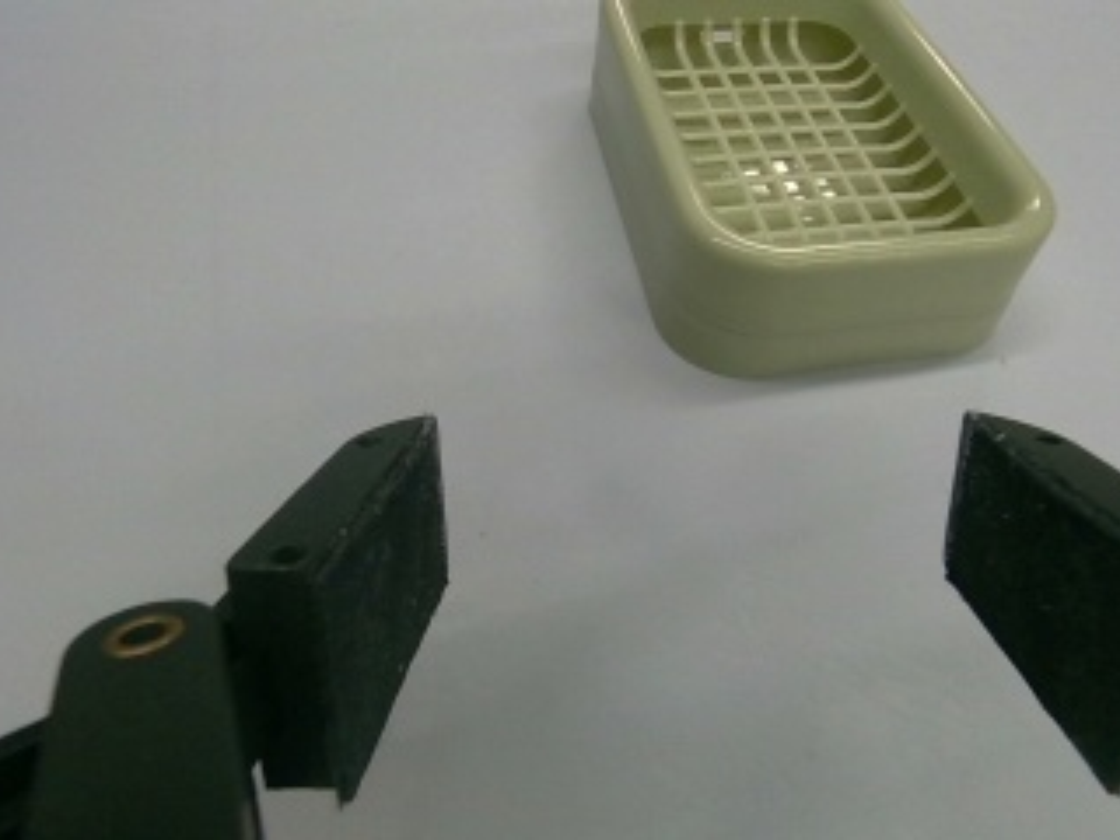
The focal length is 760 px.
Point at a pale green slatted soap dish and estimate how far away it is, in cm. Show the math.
Position in the image: (834, 197)
Opposite edges: (614, 189), (1044, 189)
Span in pixels = 1044 − 614 = 430 px
True span ≈ 9.8 cm
Depth = focal length × true span ÷ span in pixels = 760 × 9.8 ÷ 430 = 17.3 cm
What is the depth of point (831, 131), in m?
0.200
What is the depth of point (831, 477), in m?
0.157
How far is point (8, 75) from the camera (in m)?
0.217
